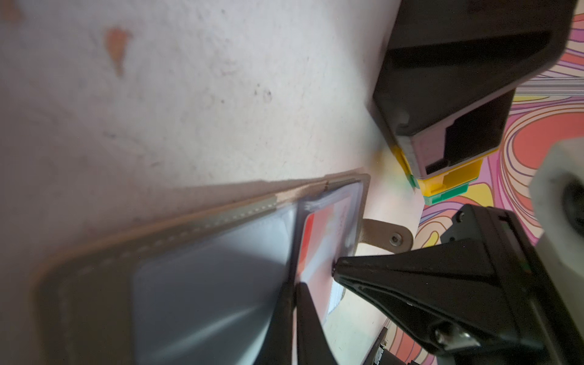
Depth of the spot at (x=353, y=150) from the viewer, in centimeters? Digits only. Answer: 12.9
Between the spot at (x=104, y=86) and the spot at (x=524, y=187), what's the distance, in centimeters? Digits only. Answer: 92.7
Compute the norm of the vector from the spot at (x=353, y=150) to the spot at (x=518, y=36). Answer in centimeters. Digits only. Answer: 8.5
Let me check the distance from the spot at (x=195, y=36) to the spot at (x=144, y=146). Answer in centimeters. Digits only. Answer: 2.6
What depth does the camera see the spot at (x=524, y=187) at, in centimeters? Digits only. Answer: 60.9
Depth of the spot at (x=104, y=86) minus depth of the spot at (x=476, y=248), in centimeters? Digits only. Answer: -7.3
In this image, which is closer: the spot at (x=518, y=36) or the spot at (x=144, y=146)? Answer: spot at (x=144, y=146)
